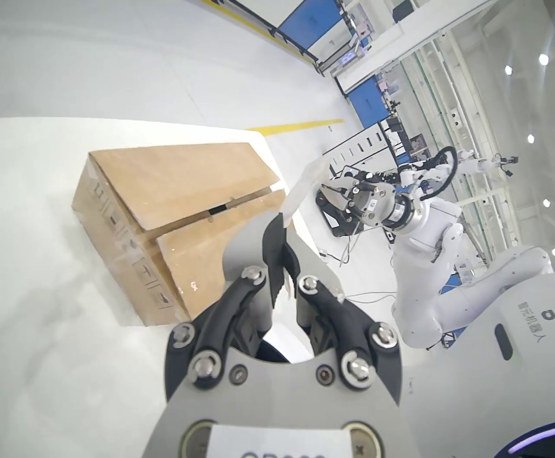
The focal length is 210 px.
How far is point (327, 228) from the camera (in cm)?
249.4
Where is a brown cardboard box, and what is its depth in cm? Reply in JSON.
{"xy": [161, 214], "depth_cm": 24.9}
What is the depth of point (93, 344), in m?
0.288
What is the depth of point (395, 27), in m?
4.265
